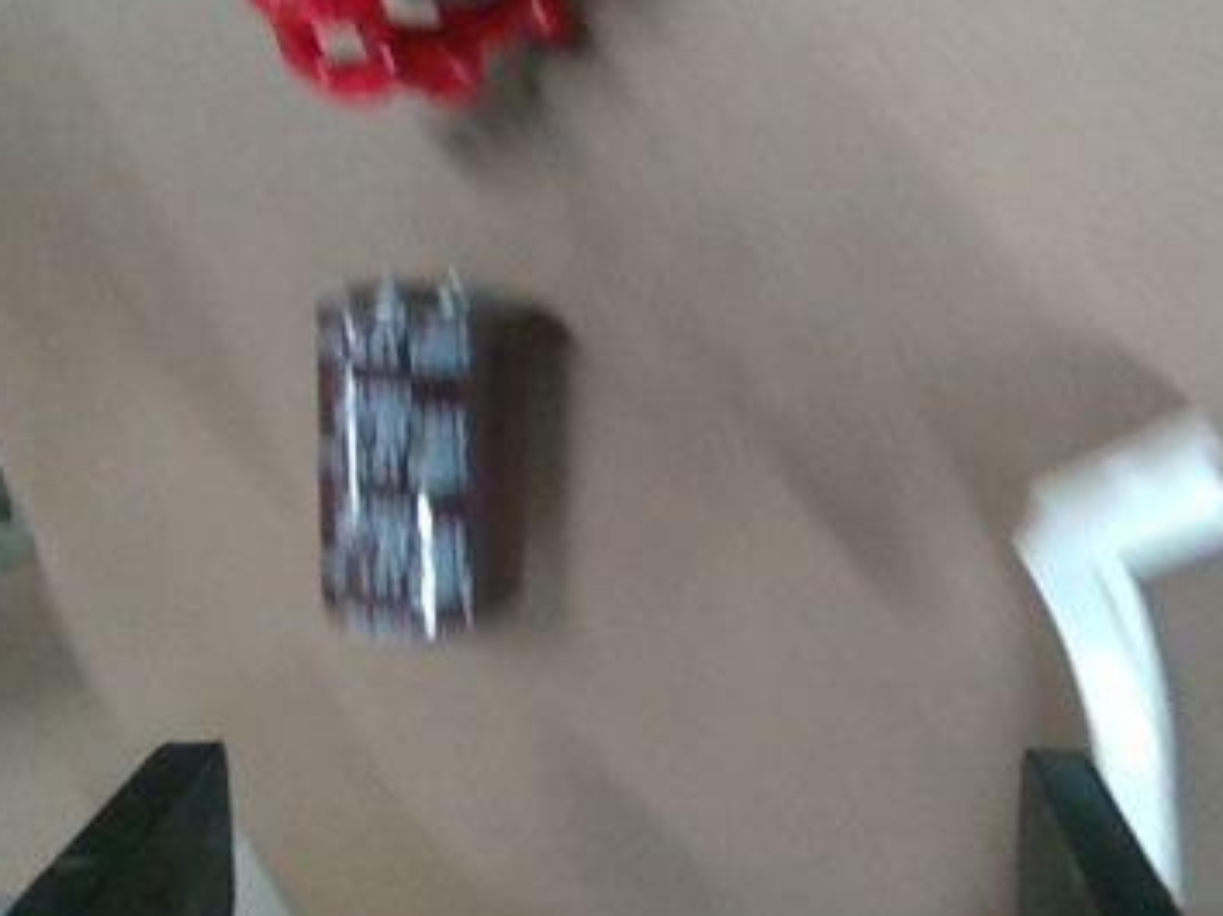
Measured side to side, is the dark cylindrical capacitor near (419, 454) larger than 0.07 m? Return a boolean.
false
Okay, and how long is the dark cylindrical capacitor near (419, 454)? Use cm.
approx. 4.9 cm
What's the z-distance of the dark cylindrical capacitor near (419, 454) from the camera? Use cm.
approx. 18.3 cm
